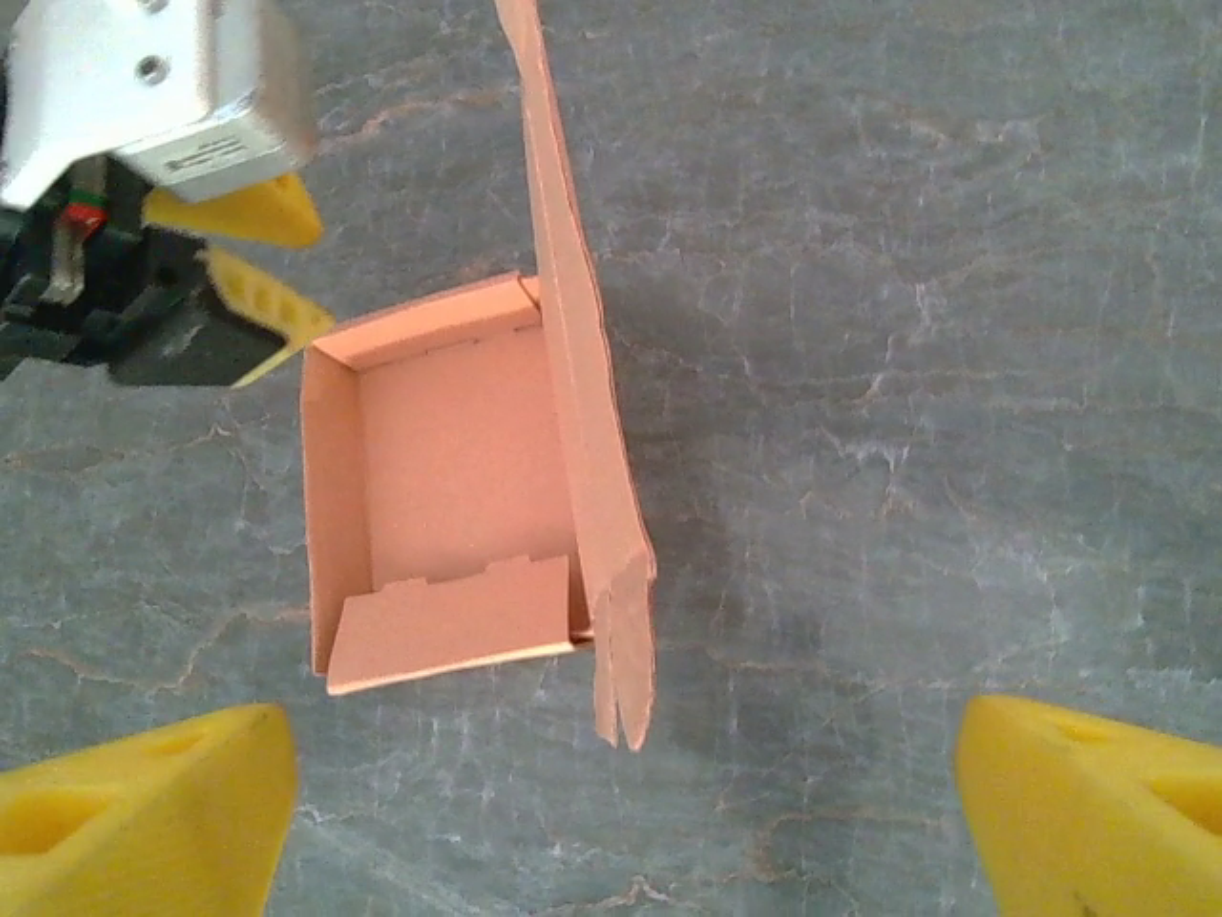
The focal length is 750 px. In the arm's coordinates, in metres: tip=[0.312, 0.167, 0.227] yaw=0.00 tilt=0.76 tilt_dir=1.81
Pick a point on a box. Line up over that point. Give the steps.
Box: at (440, 497)
Going straight down, the gripper lands at: (743, 688)
Error right in the image: about -0.131 m
Error up in the image: about 0.082 m
Image right, in the arm's axes = (cos(yaw), sin(yaw)) = (cos(0.00), sin(0.00)) = (1.000, 0.000)
Image up, in the arm's axes = (-sin(yaw), cos(yaw)) = (0.000, 1.000)
Move = error right * image right + error up * image up = -0.131 * (1.000, 0.000) + 0.082 * (0.000, 1.000) = (-0.131, 0.082) m
Goal = tip + move = (0.312, 0.167) + (-0.131, 0.082) = (0.181, 0.249) m
Length of the move = sqrt((-0.131)^2 + 0.082^2) = 0.155 m
Lined up before moving (within 0.02 m)? 0.155 >= 0.02, so no
